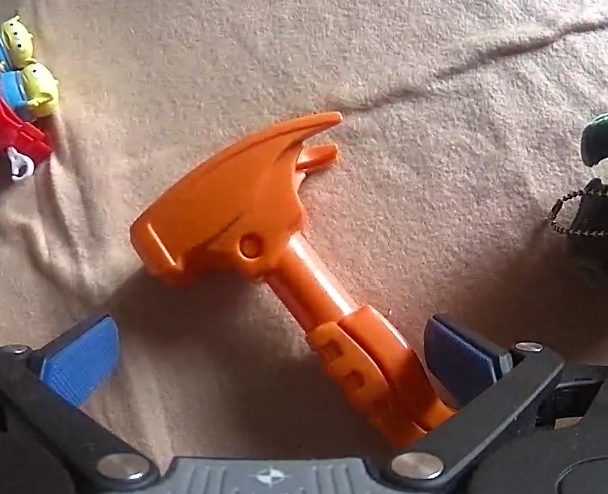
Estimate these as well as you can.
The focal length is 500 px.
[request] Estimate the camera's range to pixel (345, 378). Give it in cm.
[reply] About 14.9 cm
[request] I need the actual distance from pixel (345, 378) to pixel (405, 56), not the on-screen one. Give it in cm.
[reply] About 13.8 cm
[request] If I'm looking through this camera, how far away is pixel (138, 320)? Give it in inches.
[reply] About 7.2 in
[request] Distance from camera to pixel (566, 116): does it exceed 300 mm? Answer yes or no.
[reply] No
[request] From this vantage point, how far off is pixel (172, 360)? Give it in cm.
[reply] About 17.9 cm
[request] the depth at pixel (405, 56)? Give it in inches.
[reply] About 8.1 in
